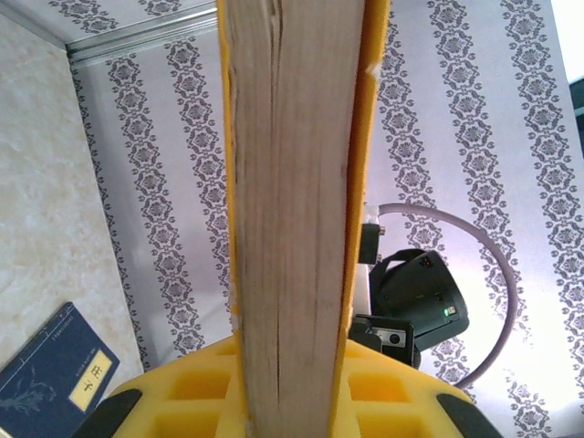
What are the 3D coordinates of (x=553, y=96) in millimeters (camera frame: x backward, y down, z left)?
(-695, -246, -524)

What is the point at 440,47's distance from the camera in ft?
2.317

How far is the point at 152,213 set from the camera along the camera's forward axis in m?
0.772

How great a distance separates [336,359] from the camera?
0.177 ft

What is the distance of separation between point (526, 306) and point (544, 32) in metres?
0.541

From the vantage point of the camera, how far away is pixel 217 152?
756 millimetres

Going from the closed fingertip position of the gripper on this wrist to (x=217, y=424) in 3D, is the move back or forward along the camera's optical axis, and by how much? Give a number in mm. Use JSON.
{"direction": "back", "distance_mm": 38}

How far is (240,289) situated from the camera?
55 mm

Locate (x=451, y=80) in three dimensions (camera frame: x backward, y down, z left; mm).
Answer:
(-708, -281, -329)

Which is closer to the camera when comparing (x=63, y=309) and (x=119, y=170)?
(x=63, y=309)

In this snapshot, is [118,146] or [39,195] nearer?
[39,195]

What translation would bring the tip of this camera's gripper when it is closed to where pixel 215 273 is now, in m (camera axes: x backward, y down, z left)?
(-0.675, 0.075, 0.151)

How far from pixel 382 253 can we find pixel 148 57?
2.112ft

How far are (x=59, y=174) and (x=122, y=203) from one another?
0.600 ft

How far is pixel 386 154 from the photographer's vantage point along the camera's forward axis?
72.8 centimetres

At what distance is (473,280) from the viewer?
0.729m

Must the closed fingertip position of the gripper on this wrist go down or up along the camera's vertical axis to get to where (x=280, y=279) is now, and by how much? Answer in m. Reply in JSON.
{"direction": "up", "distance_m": 0.026}

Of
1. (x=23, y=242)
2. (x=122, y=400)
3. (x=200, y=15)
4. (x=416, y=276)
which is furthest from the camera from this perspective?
(x=200, y=15)

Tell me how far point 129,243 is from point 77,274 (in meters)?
0.197

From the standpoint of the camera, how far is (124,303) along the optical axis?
698 mm

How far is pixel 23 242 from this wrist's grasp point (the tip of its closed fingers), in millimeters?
537

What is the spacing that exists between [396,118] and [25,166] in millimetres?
652

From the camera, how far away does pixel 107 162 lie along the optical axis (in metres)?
0.764

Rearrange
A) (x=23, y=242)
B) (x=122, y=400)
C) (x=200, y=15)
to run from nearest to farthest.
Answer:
(x=122, y=400) < (x=23, y=242) < (x=200, y=15)

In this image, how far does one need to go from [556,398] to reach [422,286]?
2.350ft

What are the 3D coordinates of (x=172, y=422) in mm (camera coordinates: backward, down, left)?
(-59, 33, 19)

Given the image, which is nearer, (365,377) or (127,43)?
(365,377)
